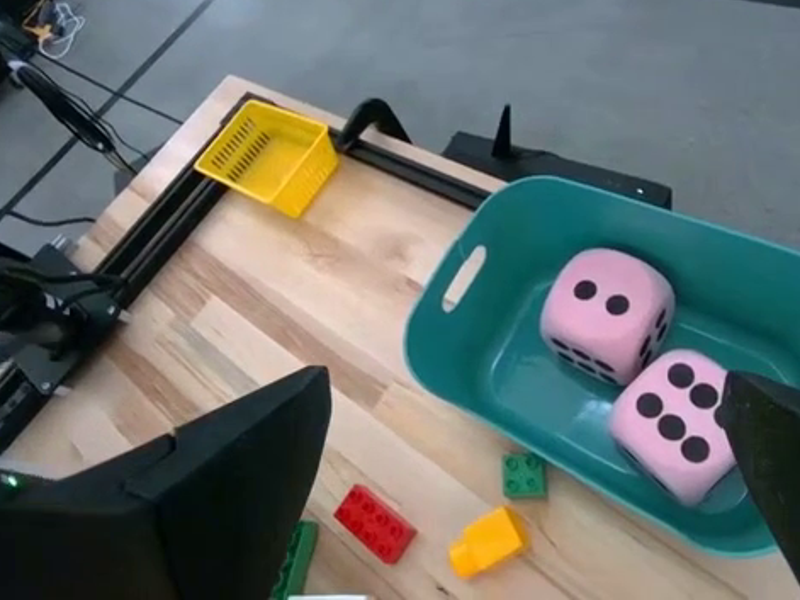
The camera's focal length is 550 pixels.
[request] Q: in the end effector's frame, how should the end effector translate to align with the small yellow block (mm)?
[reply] 2 millimeters to the left and 258 millimeters down to line up with the small yellow block.
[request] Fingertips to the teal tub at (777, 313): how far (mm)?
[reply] I estimate 351 millimeters.
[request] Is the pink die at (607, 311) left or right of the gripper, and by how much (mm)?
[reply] Maybe 84 millimeters to the right.
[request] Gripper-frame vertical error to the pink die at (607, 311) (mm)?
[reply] The TCP, moving up or down in the tool frame to center on the pink die at (607, 311), needs to go 97 millimeters down.
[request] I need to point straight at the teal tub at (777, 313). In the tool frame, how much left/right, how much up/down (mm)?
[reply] The alignment correction needed for the teal tub at (777, 313) in the gripper frame is 204 millimeters to the right and 94 millimeters down.
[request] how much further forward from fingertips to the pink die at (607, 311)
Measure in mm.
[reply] 278 millimeters in the pointing direction.
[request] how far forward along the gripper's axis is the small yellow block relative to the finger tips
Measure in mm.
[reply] About 220 millimeters, forward only.
